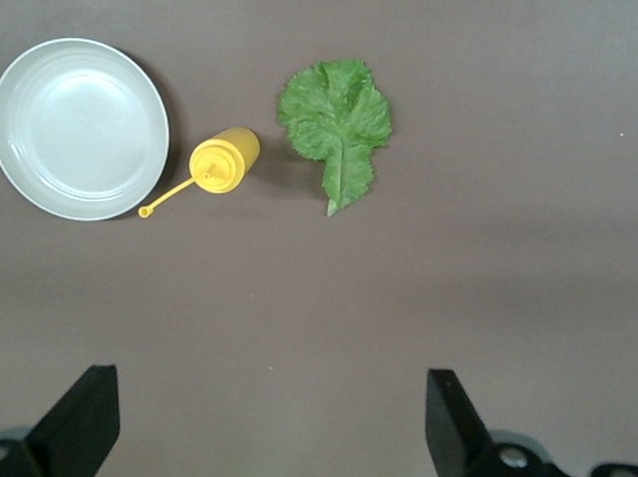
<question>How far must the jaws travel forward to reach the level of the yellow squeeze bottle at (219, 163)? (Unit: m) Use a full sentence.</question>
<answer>The forward offset of the yellow squeeze bottle at (219, 163) from the gripper's fingertips along the gripper's axis is 0.284 metres.</answer>
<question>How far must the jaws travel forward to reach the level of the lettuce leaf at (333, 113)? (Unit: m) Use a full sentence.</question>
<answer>The forward offset of the lettuce leaf at (333, 113) from the gripper's fingertips along the gripper's axis is 0.416 metres.</answer>
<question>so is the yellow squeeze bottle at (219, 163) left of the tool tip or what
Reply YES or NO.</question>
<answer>YES</answer>
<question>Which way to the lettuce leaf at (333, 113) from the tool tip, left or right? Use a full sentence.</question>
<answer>Measured against the claw, the lettuce leaf at (333, 113) lies right.</answer>
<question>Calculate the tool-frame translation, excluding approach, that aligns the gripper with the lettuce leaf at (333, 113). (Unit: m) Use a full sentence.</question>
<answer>To line the gripper up with the lettuce leaf at (333, 113) in its own frame, it should move 0.038 metres right and 0.094 metres up.</answer>
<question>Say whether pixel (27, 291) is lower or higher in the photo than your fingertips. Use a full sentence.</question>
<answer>Pixel (27, 291) is higher in the photo.</answer>
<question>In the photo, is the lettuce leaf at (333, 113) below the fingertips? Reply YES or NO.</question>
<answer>NO.</answer>
